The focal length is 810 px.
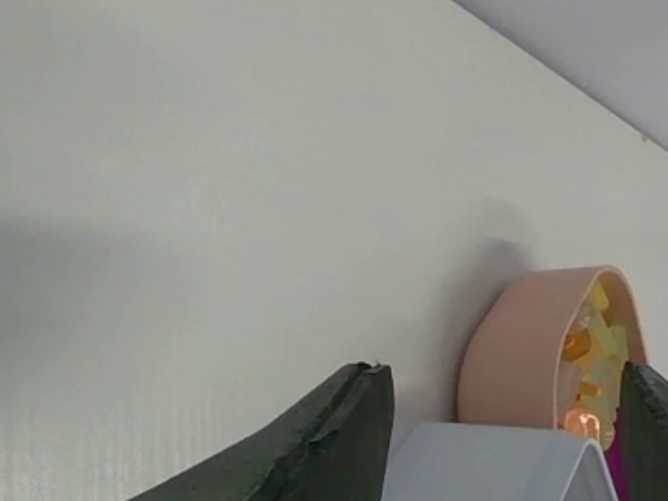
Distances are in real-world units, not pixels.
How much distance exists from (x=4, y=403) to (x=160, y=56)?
0.085m

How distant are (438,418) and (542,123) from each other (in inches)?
6.02

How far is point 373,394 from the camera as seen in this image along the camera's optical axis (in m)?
0.132

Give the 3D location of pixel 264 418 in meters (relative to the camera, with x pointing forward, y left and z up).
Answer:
(0.221, 0.017, -0.045)

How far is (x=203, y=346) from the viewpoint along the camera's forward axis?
0.680ft

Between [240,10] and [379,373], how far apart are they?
0.122m

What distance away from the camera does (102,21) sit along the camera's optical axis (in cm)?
19.3

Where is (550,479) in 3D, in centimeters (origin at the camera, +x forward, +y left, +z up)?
(22.5, -6.2, -6.7)

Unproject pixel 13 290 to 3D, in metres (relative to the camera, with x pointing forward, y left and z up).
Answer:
(0.173, 0.061, -0.008)

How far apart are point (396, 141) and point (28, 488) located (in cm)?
15.4

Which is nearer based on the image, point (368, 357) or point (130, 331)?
point (130, 331)

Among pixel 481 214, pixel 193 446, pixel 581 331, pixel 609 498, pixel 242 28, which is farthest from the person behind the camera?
pixel 481 214

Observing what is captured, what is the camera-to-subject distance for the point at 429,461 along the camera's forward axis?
25.3cm

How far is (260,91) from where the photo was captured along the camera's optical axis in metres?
0.228

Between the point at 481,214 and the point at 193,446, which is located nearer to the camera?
the point at 193,446

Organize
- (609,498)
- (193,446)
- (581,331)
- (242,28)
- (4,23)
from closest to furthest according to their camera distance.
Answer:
(4,23), (193,446), (242,28), (609,498), (581,331)

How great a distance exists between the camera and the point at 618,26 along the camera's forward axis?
325 millimetres

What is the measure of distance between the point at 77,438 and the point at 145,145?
0.218 ft

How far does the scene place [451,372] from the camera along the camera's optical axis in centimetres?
29.2

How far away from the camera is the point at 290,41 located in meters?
0.238

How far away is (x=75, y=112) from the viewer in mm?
186

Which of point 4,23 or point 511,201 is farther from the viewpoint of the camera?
point 511,201

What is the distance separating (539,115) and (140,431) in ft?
0.780
